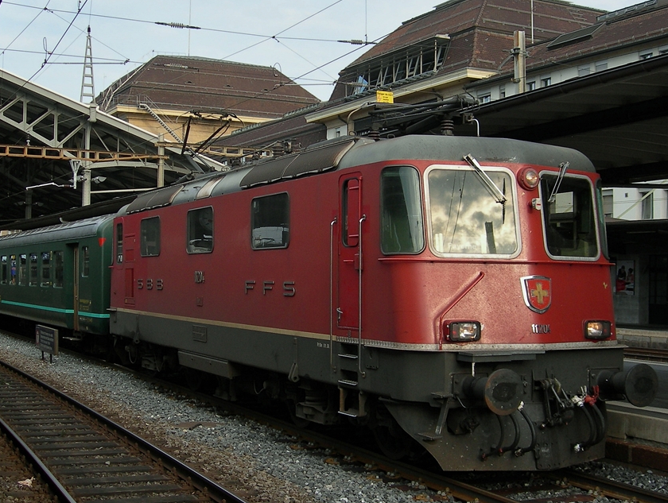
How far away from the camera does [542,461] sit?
721cm

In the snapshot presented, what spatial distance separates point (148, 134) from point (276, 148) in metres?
20.6

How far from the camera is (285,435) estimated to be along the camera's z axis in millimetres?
9568

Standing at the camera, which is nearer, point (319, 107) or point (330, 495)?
point (330, 495)

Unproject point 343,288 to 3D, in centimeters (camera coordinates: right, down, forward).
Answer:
(9, 37, 800)

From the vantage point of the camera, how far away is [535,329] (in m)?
7.41

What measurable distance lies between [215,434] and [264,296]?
6.17 feet

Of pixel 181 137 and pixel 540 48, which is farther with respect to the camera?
pixel 181 137

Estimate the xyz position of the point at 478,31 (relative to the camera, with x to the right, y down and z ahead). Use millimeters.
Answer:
(6557, -10039, 36215)

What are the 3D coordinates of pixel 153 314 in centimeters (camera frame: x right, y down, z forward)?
(-298, 104, 1285)

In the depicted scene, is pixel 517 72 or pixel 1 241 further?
pixel 1 241

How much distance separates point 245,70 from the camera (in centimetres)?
5952

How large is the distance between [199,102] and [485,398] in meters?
50.4

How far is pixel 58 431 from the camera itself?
388 inches

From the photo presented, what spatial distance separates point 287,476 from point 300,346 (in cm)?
149

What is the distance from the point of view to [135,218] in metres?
13.9

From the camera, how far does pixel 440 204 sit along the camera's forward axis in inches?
292

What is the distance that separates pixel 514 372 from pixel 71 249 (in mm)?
13663

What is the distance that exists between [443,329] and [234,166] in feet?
17.6

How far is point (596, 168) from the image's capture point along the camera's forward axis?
14.0 metres

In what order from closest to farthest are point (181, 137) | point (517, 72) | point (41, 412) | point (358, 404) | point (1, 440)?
point (358, 404) → point (1, 440) → point (41, 412) → point (517, 72) → point (181, 137)

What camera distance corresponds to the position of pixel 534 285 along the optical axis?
296 inches

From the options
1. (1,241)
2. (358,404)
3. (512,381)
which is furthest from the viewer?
(1,241)
